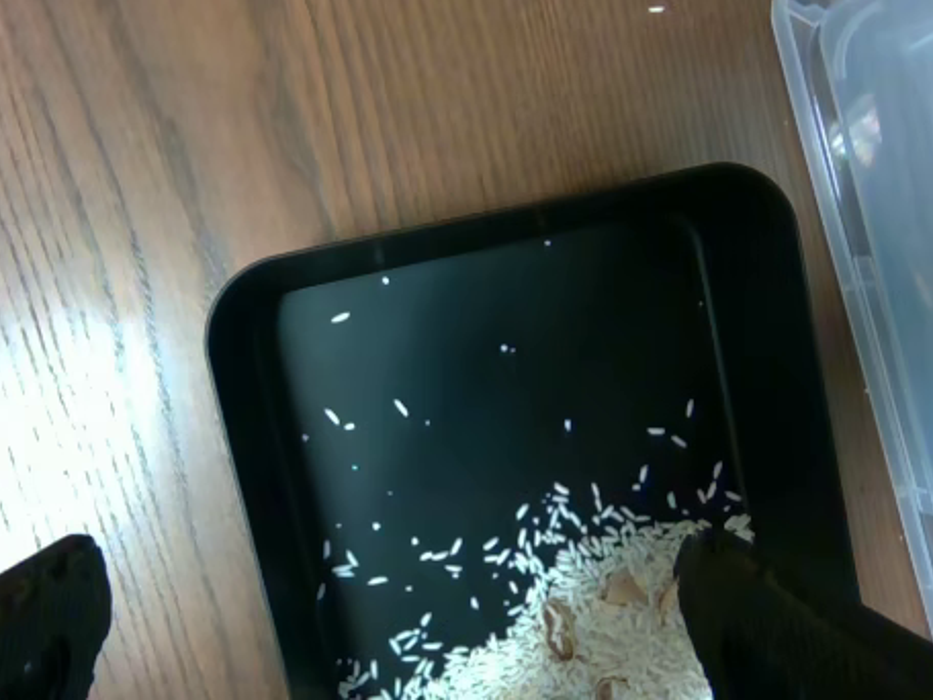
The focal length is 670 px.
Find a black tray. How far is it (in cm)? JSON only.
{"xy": [637, 283], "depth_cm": 24.2}
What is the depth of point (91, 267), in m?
0.227
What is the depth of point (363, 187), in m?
0.235
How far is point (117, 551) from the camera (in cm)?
23.3
